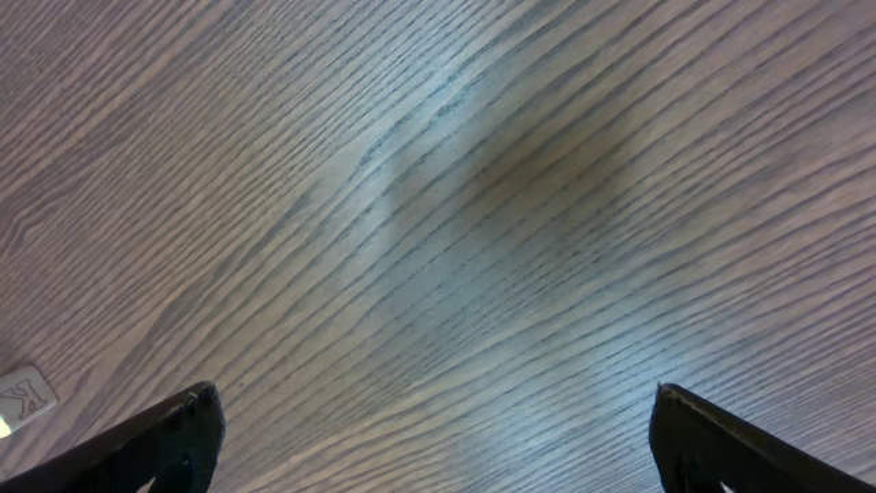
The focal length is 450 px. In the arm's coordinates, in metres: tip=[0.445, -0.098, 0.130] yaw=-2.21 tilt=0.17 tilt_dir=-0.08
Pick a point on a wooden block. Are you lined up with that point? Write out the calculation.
Wooden block: at (29, 397)
Where the gripper would land: (460, 239)
Error right in the image: about -0.262 m
Error up in the image: about -0.108 m
Image right, in the arm's axes = (cos(yaw), sin(yaw)) = (cos(-2.21), sin(-2.21)) = (-0.597, -0.803)
Image up, in the arm's axes = (-sin(yaw), cos(yaw)) = (0.803, -0.597)
Move = error right * image right + error up * image up = -0.262 * (-0.597, -0.803) + (-0.108) * (0.803, -0.597) = (0.070, 0.275) m
New position = tip + move = (0.445, -0.098) + (0.070, 0.275) = (0.515, 0.177) m
Distance to move = sqrt(0.070^2 + 0.275^2) = 0.284 m
Lined up (within 0.02 m)? 0.284 >= 0.02, so no
